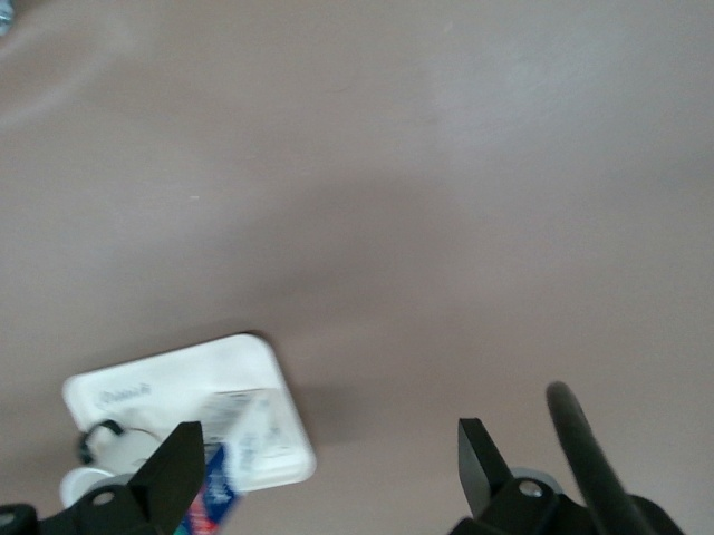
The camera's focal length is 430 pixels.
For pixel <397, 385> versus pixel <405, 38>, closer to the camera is pixel <405, 38>.
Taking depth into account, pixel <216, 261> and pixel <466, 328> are 12 inches apart.
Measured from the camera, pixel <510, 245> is 19 inches away.
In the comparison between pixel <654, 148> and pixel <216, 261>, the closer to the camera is pixel <654, 148>.
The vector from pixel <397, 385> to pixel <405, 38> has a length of 15 inches.
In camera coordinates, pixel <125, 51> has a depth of 18 inches.
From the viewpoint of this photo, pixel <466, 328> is 20 inches away.
